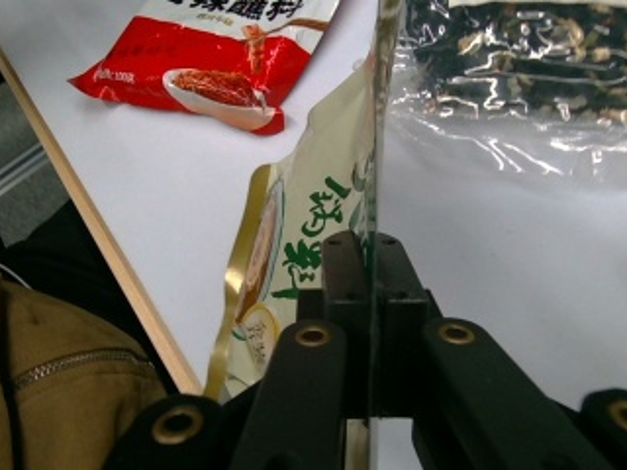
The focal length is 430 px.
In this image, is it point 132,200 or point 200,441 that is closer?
point 200,441

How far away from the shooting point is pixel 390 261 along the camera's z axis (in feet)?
0.298

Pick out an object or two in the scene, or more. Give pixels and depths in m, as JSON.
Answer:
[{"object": "pouch", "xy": [300, 243], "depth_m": 0.155}]

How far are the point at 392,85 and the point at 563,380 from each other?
157mm

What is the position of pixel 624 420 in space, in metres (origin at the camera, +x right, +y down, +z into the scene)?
(0.040, 0.024, 0.053)

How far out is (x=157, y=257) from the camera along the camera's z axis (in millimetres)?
230

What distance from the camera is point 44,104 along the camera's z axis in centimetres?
30.0

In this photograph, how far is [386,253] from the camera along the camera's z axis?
0.310ft

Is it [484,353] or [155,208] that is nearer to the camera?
[484,353]

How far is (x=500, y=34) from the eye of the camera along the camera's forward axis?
0.202m

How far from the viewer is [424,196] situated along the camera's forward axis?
0.209 metres

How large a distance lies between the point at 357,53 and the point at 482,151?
10.1cm

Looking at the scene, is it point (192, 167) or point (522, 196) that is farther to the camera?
point (192, 167)

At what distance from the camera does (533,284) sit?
18.1cm

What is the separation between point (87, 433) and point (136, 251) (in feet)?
0.304

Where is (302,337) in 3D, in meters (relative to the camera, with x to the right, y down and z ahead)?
(-0.002, 0.017, 0.072)

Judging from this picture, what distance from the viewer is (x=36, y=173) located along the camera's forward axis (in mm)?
1239

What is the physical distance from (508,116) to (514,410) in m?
0.177
